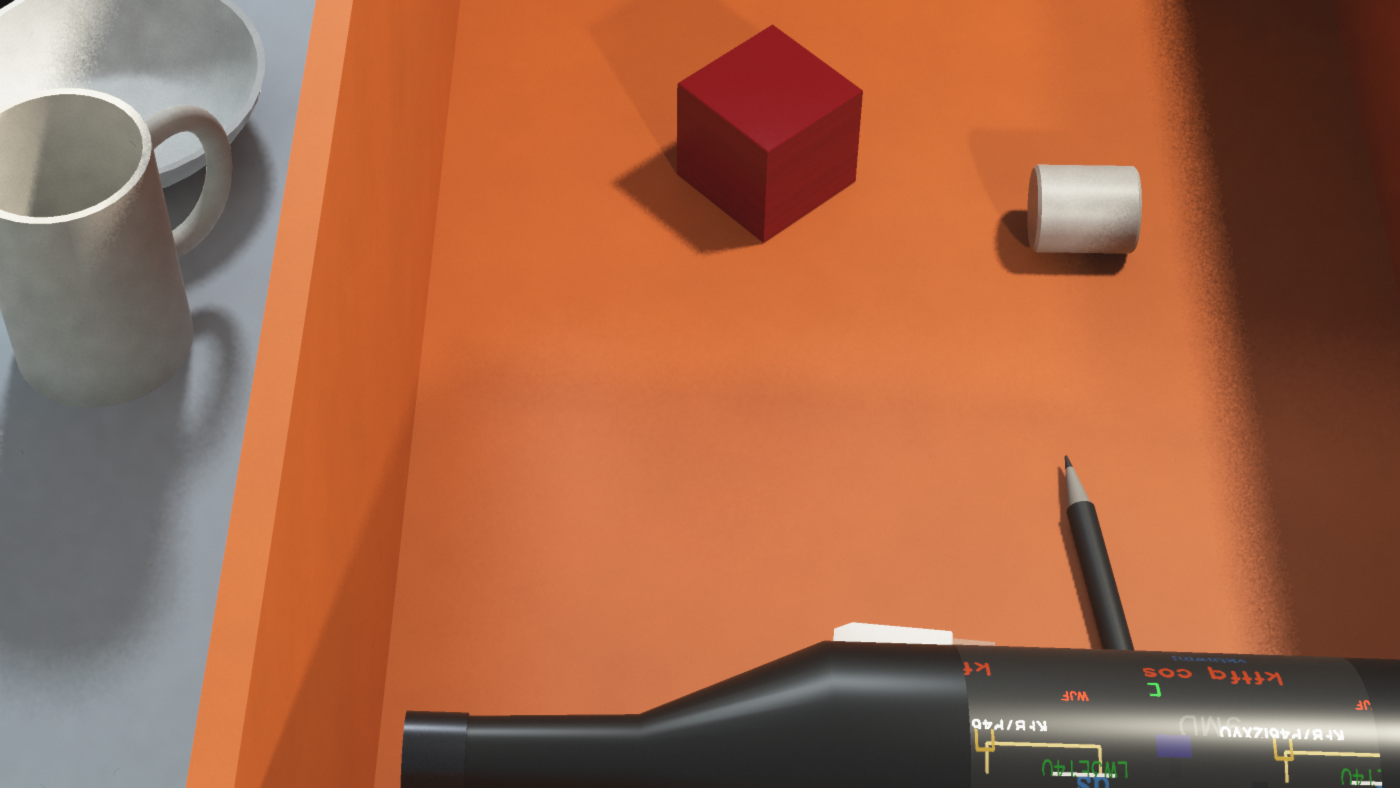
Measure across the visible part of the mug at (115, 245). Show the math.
Real span ≈ 11.6 cm
Endpoints: (115, 404), (116, 98)
Span in pixels = √((116 - 115)² + (404 - 98)²) = 306 px
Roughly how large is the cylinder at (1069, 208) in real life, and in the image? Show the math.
Real span ≈ 4.3 cm
Endpoints: (1027, 208), (1141, 209)
Span in pixels = √((1141 - 1027)² + (209 - 208)²) = 114 px
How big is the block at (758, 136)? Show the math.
Real span ≈ 7.8 cm
Endpoints: (689, 183), (846, 79)
Span in pixels = √((846 - 689)² + (183 - 79)²) = 188 px
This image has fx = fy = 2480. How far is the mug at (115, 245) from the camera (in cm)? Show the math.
Depth = focal length · real span / span in pixels = 2480 · 11.6 / 306 = 94.0 cm
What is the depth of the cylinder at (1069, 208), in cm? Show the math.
Depth = focal length · real span / span in pixels = 2480 · 4.3 / 114 = 93.5 cm
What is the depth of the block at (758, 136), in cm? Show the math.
Depth = focal length · real span / span in pixels = 2480 · 7.8 / 188 = 102.9 cm
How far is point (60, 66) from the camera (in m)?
1.03
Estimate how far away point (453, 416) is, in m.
0.92
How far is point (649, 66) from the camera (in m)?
1.04
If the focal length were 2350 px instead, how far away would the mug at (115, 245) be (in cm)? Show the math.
Depth = focal length · real span / span in pixels = 2350 · 11.6 / 306 = 89.1 cm
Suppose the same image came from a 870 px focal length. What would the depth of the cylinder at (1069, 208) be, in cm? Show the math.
Depth = focal length · real span / span in pixels = 870 · 4.3 / 114 = 32.8 cm
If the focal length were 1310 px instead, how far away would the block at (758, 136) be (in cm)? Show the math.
Depth = focal length · real span / span in pixels = 1310 · 7.8 / 188 = 54.4 cm
